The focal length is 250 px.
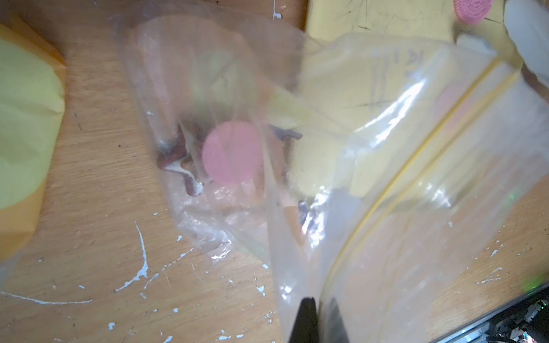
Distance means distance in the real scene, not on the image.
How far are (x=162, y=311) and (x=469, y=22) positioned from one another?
0.36 m

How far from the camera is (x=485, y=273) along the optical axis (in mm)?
339

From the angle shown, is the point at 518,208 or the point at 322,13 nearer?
the point at 322,13

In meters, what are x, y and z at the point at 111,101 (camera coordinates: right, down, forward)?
(-0.098, -0.041, 0.173)

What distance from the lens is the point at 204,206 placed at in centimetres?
20.9

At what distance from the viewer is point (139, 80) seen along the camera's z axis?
0.565ft

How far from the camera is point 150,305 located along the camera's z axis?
22.8 centimetres

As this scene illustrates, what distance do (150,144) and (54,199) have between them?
66 millimetres

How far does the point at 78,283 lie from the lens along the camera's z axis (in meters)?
0.21

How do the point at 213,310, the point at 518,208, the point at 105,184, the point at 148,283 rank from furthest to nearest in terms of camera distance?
1. the point at 518,208
2. the point at 213,310
3. the point at 148,283
4. the point at 105,184

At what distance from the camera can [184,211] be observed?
0.681 ft

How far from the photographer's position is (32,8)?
0.498 ft

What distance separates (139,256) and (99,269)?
2.6 cm

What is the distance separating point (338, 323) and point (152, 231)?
0.17m

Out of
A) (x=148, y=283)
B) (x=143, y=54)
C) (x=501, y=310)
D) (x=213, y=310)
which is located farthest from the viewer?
(x=501, y=310)

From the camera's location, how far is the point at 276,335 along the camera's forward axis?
27.5 cm

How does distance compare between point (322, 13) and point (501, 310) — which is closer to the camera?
point (322, 13)

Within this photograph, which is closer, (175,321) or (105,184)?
(105,184)

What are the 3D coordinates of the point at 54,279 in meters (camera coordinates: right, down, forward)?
(-0.151, 0.070, 0.204)

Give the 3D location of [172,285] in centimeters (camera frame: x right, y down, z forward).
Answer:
(-8.2, 8.8, 22.7)

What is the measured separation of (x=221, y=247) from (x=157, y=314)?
7.5 cm

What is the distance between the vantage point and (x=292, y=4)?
0.565 ft

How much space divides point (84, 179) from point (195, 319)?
144mm
